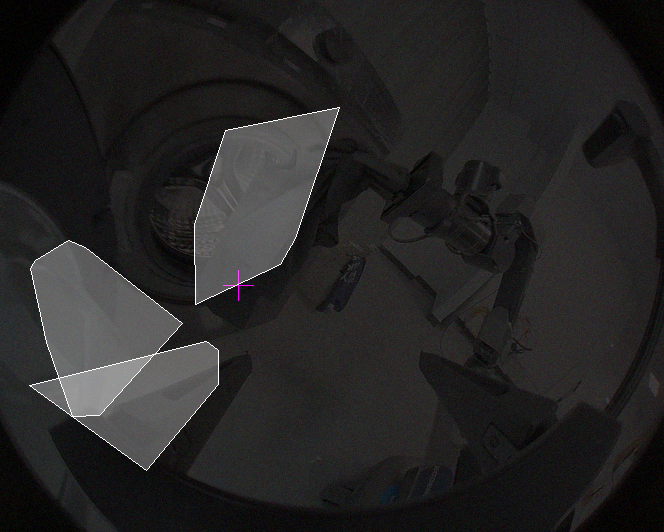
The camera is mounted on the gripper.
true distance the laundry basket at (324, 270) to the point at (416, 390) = 35.4 in
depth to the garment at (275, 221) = 6.7 in
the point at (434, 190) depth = 6.0 in
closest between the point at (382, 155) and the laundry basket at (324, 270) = The point at (382, 155)
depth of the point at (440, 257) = 89.0 in
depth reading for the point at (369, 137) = 12.7 in
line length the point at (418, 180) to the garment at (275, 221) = 6.0 in
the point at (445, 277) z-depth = 90.1 in
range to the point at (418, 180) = 6.6 in
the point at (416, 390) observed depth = 34.0 in
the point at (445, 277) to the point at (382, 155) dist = 97.1 in
